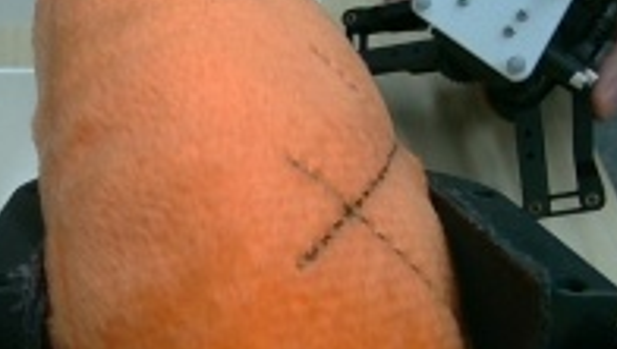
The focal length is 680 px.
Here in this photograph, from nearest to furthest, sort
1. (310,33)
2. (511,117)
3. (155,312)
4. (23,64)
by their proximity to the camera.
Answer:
1. (155,312)
2. (310,33)
3. (511,117)
4. (23,64)

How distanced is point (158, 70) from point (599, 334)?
2.07 inches

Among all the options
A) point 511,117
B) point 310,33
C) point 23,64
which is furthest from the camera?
point 23,64

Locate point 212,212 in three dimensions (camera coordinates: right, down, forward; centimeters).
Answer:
(-1.0, 0.4, 6.7)

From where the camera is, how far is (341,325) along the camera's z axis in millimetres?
67

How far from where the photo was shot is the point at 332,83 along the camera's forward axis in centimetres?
8.3

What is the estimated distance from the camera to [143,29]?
78 millimetres

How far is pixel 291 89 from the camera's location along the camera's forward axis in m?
0.078

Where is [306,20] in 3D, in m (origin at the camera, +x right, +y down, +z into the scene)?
(0.000, -0.020, 0.090)

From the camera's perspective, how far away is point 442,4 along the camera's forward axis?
0.914 ft

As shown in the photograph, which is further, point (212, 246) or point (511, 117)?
point (511, 117)

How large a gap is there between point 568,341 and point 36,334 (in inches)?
2.10

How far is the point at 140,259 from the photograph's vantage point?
0.219 feet

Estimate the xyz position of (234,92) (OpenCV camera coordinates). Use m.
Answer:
(-0.008, -0.009, 0.074)

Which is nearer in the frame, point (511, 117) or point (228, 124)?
point (228, 124)

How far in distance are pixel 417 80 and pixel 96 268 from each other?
36.7 cm

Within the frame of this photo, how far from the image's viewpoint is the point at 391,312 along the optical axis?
0.233 feet

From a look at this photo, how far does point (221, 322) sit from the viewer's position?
0.208 ft

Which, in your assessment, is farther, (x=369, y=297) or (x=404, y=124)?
(x=404, y=124)

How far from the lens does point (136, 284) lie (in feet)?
0.216

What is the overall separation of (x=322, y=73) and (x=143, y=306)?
0.036 m

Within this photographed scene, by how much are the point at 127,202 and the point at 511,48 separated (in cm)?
22.7

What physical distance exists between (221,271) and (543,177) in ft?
0.908
